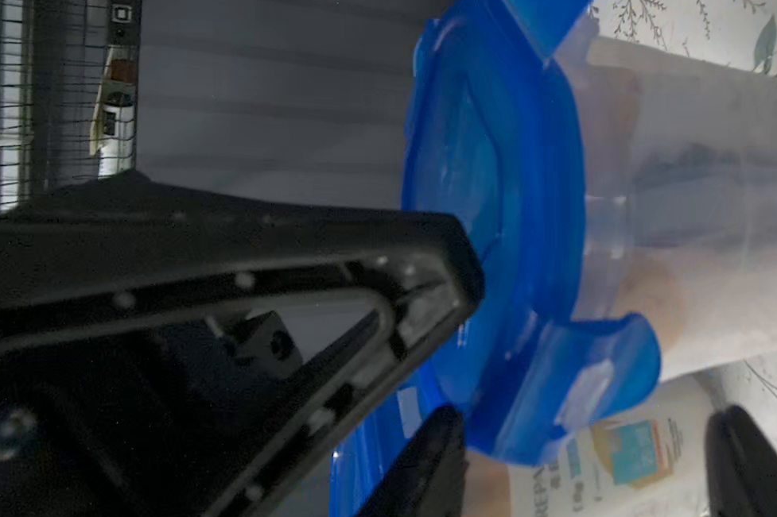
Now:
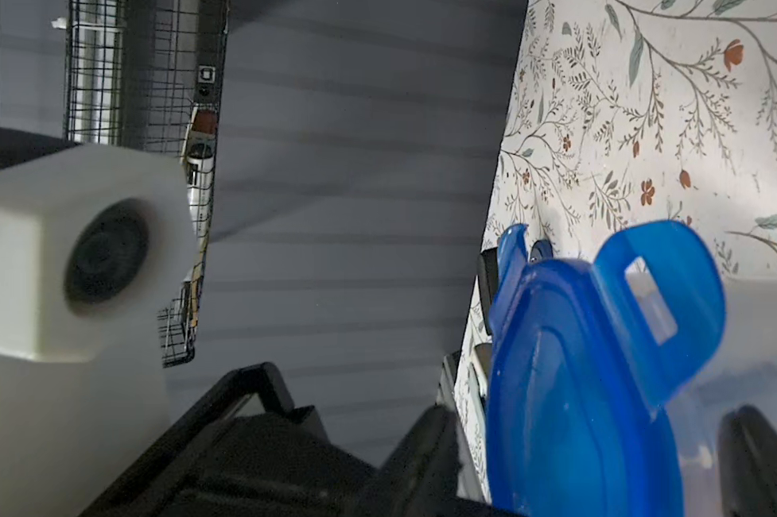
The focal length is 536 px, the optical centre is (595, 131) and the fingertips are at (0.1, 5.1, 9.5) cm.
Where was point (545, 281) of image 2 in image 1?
[457, 26]
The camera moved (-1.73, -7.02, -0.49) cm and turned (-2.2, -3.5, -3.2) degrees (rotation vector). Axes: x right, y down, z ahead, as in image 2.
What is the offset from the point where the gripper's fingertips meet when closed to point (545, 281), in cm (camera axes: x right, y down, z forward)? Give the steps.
In image 1: (457, 26)
Lens distortion: small
Corrected for the turn = (457, 26) rotated by (2.2, 3.5, 3.2) degrees = (497, -1)
Shift in y = -1 - 281 = -282 px
Pixels from centre = -1 - 131 = -132 px
Depth = (focal length * move down - pixels from centre * move ahead) / shift = (536 * (-7.02) - (-132) * (-0.49)) / (-282) = (-3762.72 - 64.68) / (-282) = -3827.4 / (-282) = 13.6 cm
Right of the camera: about -1.3 cm
Down from the camera: about 3.5 cm
Offset = (right, down, depth) - fingertips = (-1.3, 3.5, 13.6) - (0.1, 5.1, 9.5) = (-1.4, -1.6, 4.1) cm
Would the fingertips close on that exact spot? no
